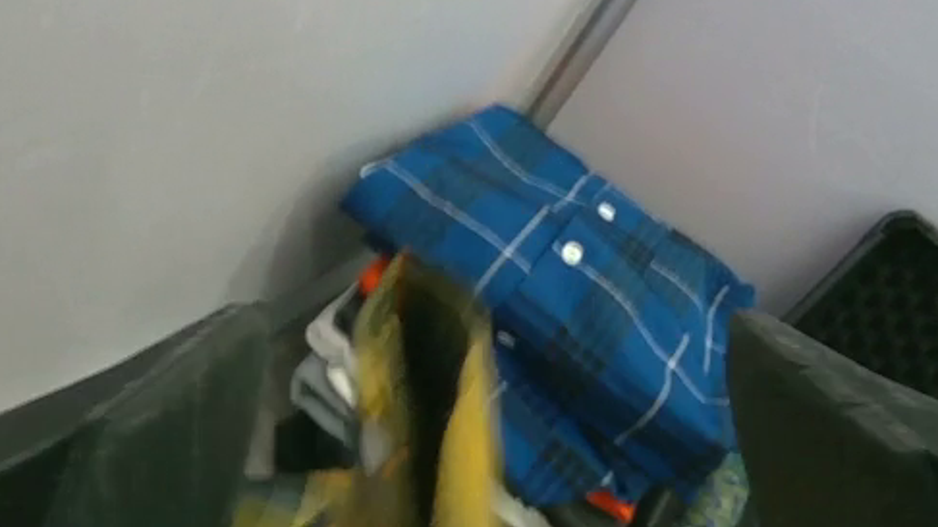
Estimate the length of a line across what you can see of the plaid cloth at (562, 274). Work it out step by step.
True span ~ 29.8 cm
Endpoints: (469, 118), (690, 487)
Apparent span = sqrt((690 - 469)**2 + (487 - 118)**2) = 430 px
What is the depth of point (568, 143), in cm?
79.6
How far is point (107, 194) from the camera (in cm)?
35.6
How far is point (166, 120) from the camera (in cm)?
35.3
